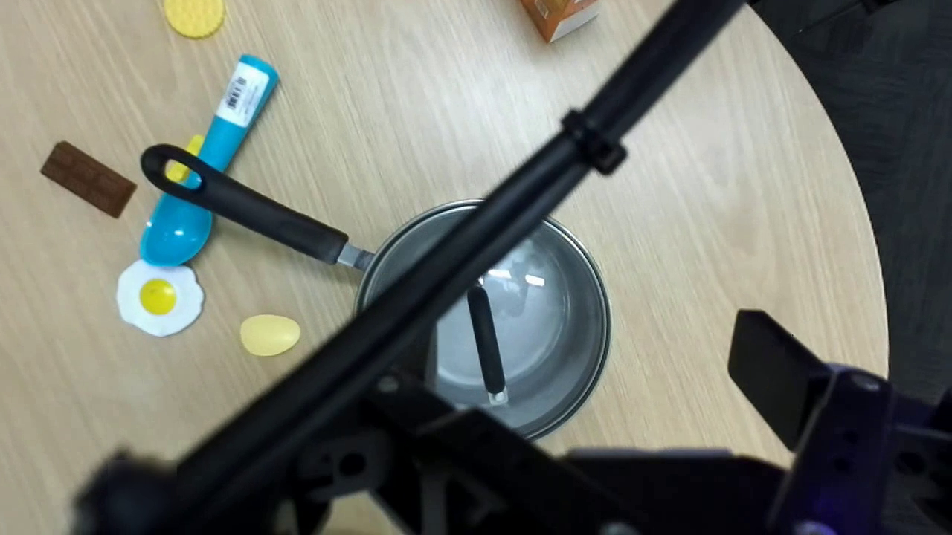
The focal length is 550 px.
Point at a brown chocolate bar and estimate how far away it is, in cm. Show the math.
Position in the image: (87, 179)
Edge pixels: (77, 196), (99, 161)
Size in pixels = sqrt((99 - 77)^2 + (196 - 161)^2) = 41 px
Physical size ≈ 3.2 cm
Depth = focal length * physical size / size in pixels = 550 * 3.2 / 41 = 42.9 cm
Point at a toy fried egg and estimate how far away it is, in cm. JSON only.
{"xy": [183, 308], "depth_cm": 45.3}
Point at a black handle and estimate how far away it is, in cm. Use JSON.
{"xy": [485, 338], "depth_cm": 32.5}
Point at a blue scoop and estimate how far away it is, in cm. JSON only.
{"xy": [224, 141], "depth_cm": 41.9}
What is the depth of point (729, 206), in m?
0.465
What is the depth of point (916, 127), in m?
1.252
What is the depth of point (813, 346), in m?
0.479
